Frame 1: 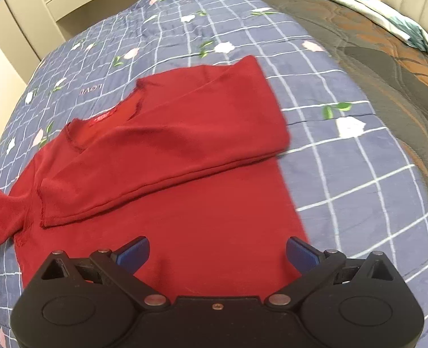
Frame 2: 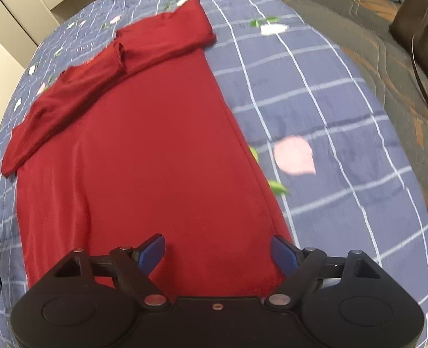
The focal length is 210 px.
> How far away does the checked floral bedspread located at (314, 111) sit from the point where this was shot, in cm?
Roughly 20.5cm.
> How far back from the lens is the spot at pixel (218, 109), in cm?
Roughly 21.4cm.
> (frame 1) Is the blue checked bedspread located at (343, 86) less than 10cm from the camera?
No.
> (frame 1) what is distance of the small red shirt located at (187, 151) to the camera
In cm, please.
Roughly 22.7cm.
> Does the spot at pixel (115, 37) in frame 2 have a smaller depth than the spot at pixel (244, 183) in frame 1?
No.
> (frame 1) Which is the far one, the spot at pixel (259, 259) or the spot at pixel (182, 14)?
The spot at pixel (182, 14).
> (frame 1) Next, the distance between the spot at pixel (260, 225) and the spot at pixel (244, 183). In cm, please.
Roughly 4.6cm.
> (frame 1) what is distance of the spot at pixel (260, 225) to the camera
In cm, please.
Roughly 18.9cm.
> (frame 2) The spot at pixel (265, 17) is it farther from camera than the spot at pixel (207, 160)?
Yes.
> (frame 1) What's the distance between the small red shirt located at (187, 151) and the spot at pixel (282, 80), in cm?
Roughly 18.4cm.
